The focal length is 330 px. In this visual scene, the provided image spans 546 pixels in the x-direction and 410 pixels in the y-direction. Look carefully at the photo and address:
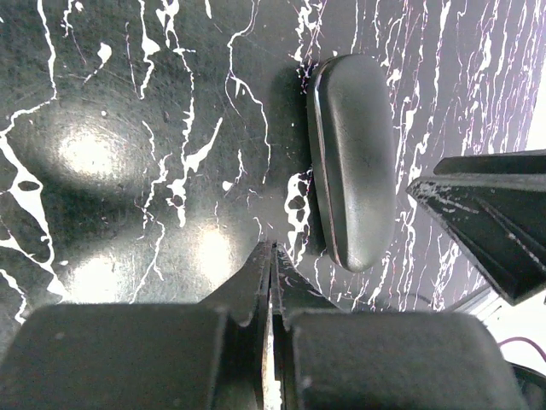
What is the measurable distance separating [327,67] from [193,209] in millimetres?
121

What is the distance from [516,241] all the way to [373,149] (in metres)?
0.107

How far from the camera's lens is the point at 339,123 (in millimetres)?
211

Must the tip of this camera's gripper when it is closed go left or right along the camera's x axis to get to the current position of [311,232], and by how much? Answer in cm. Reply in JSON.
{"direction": "right", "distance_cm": 3.1}

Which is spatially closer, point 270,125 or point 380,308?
point 270,125

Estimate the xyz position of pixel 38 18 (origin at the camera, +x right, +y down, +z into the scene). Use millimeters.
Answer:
(-92, -74, 129)

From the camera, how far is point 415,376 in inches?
1.19

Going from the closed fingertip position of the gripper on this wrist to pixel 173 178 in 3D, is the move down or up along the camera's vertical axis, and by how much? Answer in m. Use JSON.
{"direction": "up", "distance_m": 0.035}

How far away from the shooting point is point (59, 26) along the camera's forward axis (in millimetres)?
133

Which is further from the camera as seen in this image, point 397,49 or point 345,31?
point 397,49

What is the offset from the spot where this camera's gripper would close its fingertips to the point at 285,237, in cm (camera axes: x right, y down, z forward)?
(1.0, 0.2, 9.3)

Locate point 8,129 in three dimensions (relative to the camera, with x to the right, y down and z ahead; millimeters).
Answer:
(-104, -31, 130)

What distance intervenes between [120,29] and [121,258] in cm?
10.8

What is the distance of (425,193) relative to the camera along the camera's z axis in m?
0.192

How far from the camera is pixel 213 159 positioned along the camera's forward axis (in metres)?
0.191

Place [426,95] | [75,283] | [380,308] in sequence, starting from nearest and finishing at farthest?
[75,283] < [426,95] < [380,308]

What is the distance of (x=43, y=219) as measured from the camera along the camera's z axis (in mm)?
143

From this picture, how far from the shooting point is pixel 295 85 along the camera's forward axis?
0.220 meters

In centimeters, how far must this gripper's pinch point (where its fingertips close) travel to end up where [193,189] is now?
6.5

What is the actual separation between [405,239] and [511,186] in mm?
211

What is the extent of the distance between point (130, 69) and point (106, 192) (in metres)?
0.059

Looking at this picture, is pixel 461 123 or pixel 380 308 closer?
pixel 380 308

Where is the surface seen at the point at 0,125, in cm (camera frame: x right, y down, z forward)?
(-10.6, -3.2, 12.8)

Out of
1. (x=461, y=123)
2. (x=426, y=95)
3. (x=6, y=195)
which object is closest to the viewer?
(x=6, y=195)

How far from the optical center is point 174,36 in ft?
0.536

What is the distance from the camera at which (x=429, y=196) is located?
19.0cm
